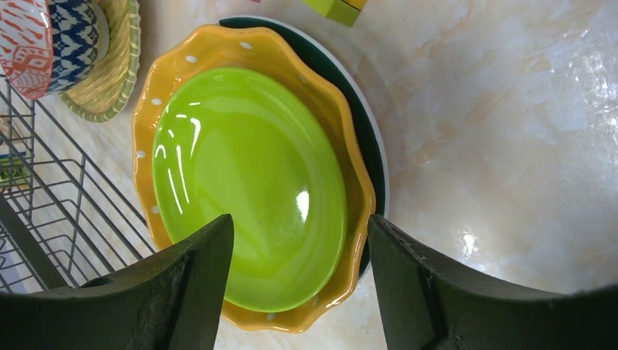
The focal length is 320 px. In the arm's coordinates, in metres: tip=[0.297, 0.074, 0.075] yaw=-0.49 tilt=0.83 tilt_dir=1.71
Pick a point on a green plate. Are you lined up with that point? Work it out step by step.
Green plate: pixel (240, 160)
Spot straight below the gripper: (319, 210)
Gap right in the image ≈ -0.061 m
Gap up in the image ≈ 0.019 m
Image right, in the arm's axes = (cos(yaw), sin(yaw)) = (cos(-0.49), sin(-0.49)) = (0.882, -0.471)
Image up, in the arm's axes = (-sin(yaw), cos(yaw)) = (0.471, 0.882)
Move = gap right · image right + gap up · image up = -0.061 · (0.882, -0.471) + 0.019 · (0.471, 0.882) = (-0.045, 0.045) m
Goal = tip + move = (0.297, 0.074) + (-0.045, 0.045) = (0.252, 0.119) m
Distance to move = √((-0.045)² + 0.045²) = 0.064 m
Lined up (within 0.02 m)? 0.064 ≥ 0.02, so no
